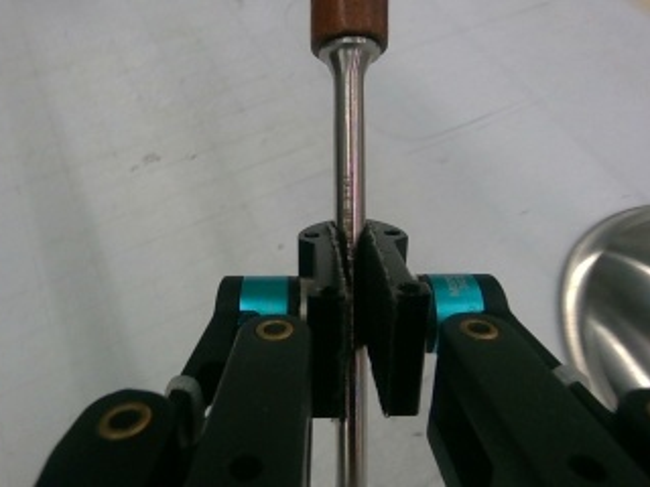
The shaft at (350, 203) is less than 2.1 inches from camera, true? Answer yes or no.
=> no
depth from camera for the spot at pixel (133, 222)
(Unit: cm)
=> 20.1 centimeters
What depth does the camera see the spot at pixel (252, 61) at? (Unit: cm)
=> 26.4 centimeters
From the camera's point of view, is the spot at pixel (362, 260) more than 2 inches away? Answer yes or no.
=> yes
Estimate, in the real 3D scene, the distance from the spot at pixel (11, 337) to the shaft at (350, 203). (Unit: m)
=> 0.157 meters
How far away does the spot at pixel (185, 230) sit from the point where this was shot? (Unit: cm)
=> 20.1 centimeters
